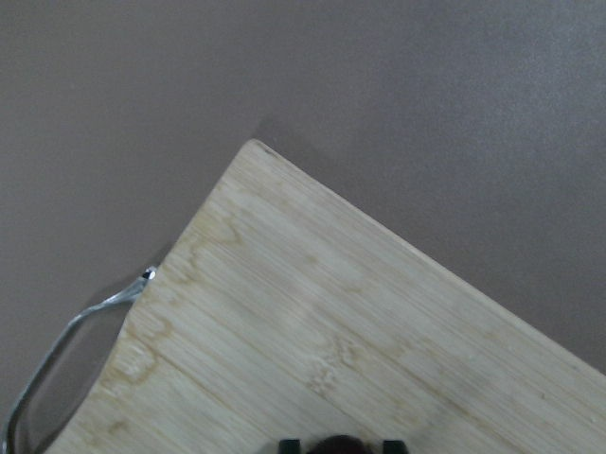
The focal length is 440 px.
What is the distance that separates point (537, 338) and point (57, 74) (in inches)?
8.55

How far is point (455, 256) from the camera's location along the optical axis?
0.17 metres

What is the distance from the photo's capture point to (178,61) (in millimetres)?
182

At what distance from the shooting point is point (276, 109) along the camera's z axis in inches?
7.05

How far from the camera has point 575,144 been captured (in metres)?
0.17

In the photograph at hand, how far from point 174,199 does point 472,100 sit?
0.417ft

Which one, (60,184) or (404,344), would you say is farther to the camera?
(60,184)

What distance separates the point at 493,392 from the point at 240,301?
0.318ft

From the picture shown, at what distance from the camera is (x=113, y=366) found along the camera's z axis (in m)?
0.16

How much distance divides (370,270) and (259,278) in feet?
0.13

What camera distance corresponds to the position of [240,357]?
0.525 feet

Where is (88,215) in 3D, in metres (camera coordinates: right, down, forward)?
(-0.089, -0.004, 0.181)

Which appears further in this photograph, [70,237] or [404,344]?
[70,237]

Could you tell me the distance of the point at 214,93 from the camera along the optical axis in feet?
0.59

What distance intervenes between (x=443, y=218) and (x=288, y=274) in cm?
6.6

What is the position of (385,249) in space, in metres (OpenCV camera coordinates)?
(0.030, 0.009, 0.159)

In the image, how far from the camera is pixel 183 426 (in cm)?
16.1

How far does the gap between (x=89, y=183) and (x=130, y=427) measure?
9.7 cm

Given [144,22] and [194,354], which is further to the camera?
[144,22]

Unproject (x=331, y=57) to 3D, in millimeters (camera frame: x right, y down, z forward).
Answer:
(11, -69, 179)

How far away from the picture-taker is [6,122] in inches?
7.24
